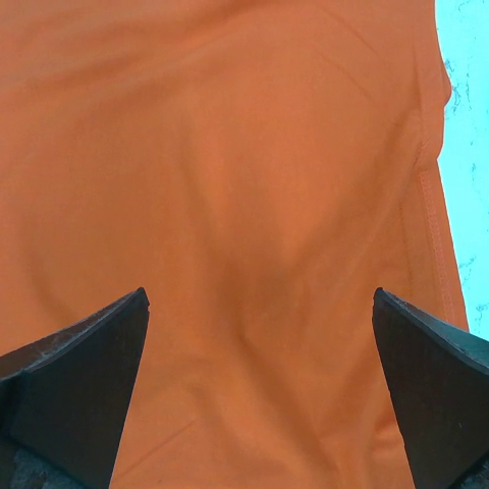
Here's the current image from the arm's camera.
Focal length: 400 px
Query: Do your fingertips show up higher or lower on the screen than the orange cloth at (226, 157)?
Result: lower
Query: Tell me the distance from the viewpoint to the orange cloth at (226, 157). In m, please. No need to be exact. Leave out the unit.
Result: 0.27
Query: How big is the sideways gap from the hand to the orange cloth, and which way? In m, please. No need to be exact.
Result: 0.02 to the left
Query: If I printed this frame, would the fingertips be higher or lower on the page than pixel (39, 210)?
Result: lower
